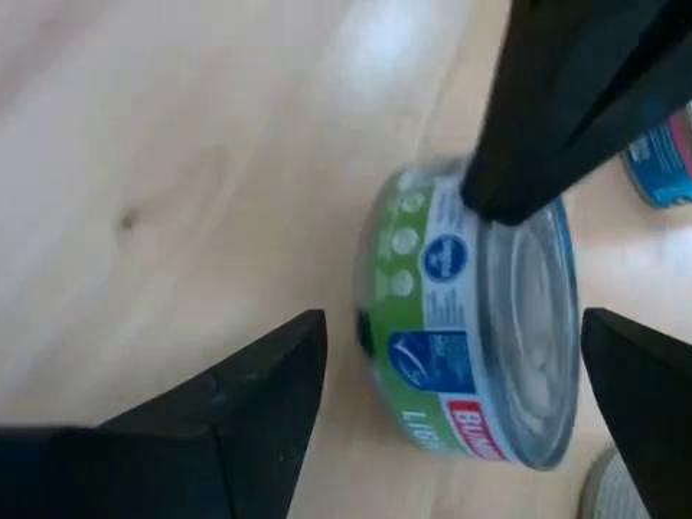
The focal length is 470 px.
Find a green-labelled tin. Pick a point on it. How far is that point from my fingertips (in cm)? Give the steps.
Where the fingertips would meet: pixel (452, 337), depth ≈ 10.9 cm
Green-labelled tin: pixel (467, 300), depth ≈ 9.1 cm
Ahead = object depth - fingertip depth = 9.1 - 10.9 = -1.8 cm
Right of the fingertips ≈ 0.1 cm
Down from the fingertips ≈ -1.0 cm
Straight-line distance = √(ahead² + right² + down²) = √((-1.8)² + 0.1² + (-1.0)²) = 2.1 cm
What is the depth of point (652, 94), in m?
0.082
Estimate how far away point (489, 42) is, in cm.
21.5
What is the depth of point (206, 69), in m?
0.123
